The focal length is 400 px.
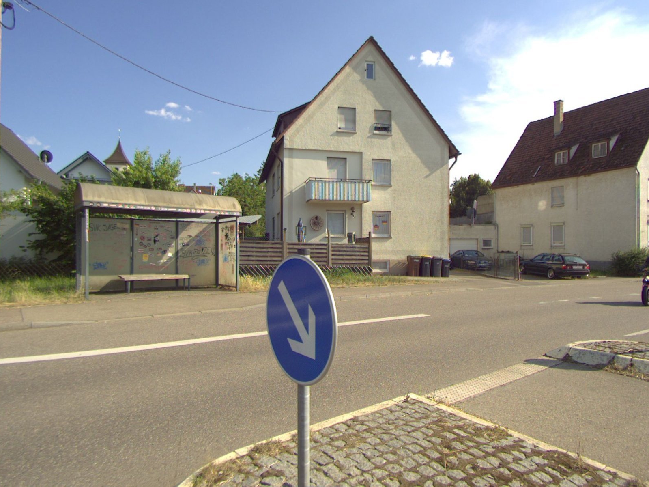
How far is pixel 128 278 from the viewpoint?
10886 millimetres

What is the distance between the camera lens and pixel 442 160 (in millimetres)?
22446

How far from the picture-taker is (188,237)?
39.5 feet

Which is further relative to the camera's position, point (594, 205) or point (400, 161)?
point (594, 205)

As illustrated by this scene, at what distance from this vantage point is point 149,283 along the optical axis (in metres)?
11.3

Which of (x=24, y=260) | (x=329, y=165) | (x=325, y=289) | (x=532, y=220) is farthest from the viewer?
(x=532, y=220)

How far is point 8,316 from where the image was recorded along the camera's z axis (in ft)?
22.4

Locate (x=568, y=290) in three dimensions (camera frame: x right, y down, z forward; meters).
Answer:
(8.51, 1.59, 14.17)

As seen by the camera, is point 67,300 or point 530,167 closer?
point 67,300

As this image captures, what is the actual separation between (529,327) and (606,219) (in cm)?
2393

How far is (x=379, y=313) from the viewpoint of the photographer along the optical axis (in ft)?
28.1

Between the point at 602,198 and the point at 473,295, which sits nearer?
the point at 473,295

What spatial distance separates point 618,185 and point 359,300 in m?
24.4

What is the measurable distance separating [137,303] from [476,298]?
886 cm

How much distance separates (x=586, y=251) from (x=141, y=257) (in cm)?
2813

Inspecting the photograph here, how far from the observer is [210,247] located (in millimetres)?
12550

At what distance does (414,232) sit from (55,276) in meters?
16.6

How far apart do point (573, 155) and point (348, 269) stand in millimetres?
22371

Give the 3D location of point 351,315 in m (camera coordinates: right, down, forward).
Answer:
(0.55, 1.45, 8.33)

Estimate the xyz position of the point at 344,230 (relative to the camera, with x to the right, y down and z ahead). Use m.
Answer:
(0.90, -0.54, 17.60)

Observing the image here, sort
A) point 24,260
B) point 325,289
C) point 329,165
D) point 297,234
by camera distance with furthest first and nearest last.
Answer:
point 329,165 → point 297,234 → point 24,260 → point 325,289

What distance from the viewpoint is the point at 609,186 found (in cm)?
2667

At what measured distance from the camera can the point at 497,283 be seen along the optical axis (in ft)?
52.5
